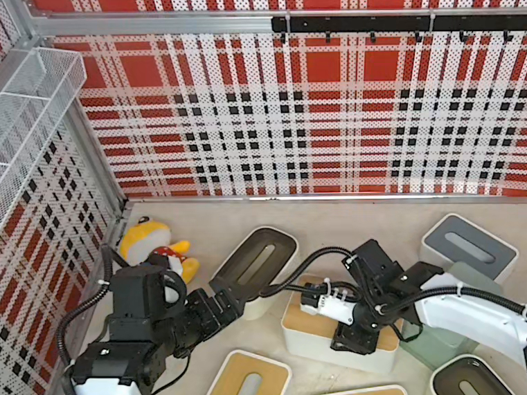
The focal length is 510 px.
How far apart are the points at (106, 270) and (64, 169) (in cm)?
57.0
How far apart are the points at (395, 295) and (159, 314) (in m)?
0.307
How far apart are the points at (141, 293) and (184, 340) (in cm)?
11.2
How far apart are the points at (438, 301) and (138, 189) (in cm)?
90.6
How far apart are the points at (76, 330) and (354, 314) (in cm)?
63.5
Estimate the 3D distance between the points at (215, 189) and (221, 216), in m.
0.107
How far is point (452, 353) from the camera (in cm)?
88.0
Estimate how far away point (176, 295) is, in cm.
69.9
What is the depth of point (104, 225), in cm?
124.3
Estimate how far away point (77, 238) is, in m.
1.111
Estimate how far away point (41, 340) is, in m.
0.968
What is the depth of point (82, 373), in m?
0.539
